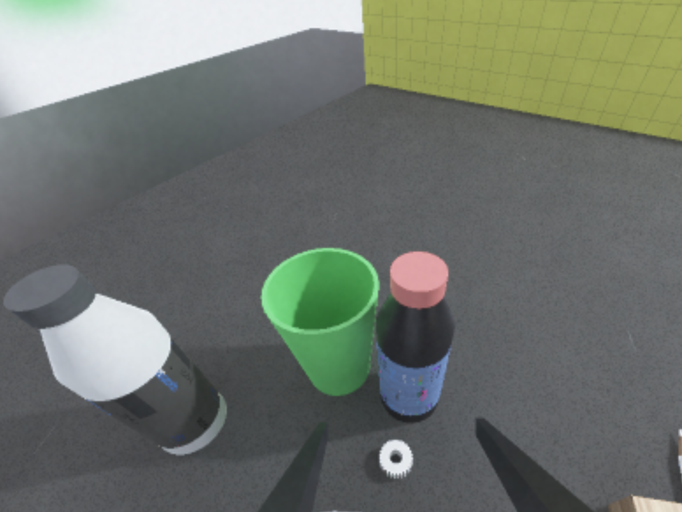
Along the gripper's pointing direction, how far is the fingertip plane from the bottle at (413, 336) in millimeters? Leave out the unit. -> 60
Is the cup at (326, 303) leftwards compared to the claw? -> yes
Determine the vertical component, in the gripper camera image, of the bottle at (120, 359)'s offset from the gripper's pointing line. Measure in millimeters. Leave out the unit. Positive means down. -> -12
